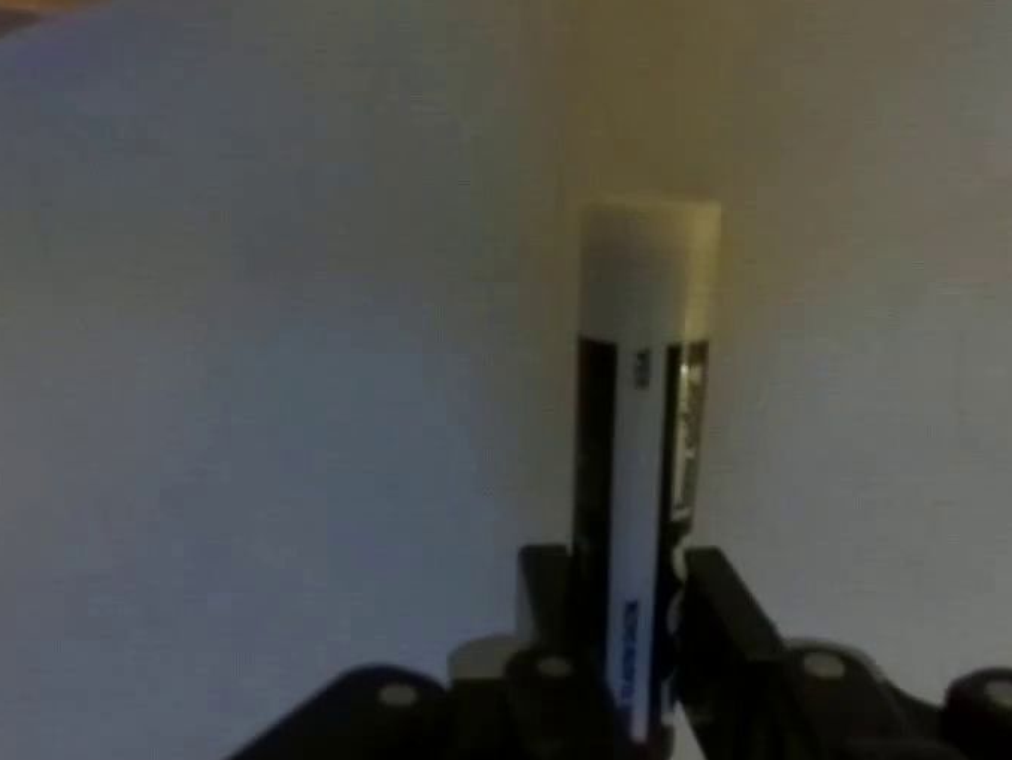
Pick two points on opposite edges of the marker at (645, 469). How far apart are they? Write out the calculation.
Actual size ≈ 1.6 cm
Endpoints: (575, 465), (696, 472)
Size in pixels = √((696 - 575)² + (472 - 465)²) = 121 px
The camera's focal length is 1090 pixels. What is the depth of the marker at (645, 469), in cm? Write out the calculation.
Distance from the camera = focal length · actual size / size in pixels = 1090 · 1.6 / 121 = 14.4 cm
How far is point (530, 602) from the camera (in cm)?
15.2
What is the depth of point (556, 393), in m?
0.18
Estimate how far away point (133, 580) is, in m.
0.20
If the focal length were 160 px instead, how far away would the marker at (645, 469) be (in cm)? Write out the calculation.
Distance from the camera = focal length · actual size / size in pixels = 160 · 1.6 / 121 = 2.1 cm
